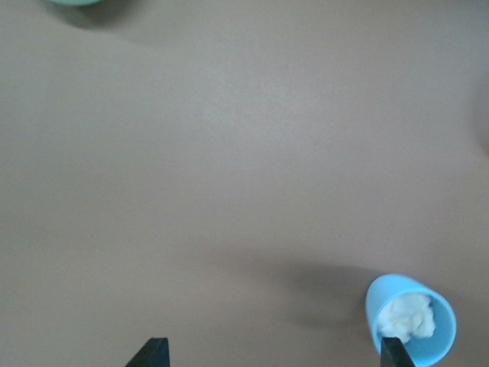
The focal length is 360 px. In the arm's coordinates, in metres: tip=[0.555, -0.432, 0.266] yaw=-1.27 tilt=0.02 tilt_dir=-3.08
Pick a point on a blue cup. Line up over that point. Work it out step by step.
Blue cup: at (425, 351)
Where the gripper would land: (291, 235)
Gap right in the picture ≈ 0.136 m
Gap up in the picture ≈ -0.108 m
Picture right, in the arm's axes = (cos(yaw), sin(yaw)) = (cos(-1.27), sin(-1.27)) = (0.296, -0.955)
Picture up, in the arm's axes = (-sin(yaw), cos(yaw)) = (0.955, 0.296)
Move = gap right × picture right + gap up × picture up = 0.136 × (0.296, -0.955) + (-0.108) × (0.955, 0.296) = (-0.063, -0.162) m
New position = tip + move = (0.555, -0.432) + (-0.063, -0.162) = (0.492, -0.594) m
Distance to move = √((-0.063)² + (-0.162)²) = 0.174 m
Lined up already (within 0.02 m)? 0.174 ≥ 0.02, so no
